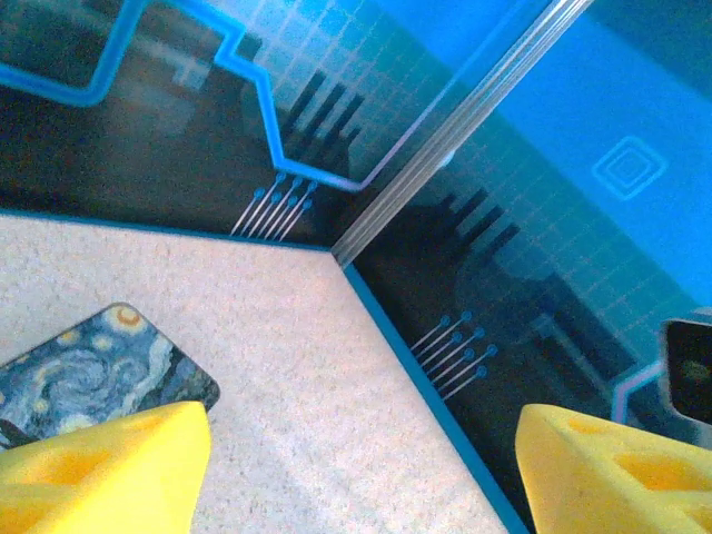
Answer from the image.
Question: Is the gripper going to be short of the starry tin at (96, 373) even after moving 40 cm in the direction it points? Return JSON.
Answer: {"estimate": false}

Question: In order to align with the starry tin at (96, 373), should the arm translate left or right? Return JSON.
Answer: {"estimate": "left"}

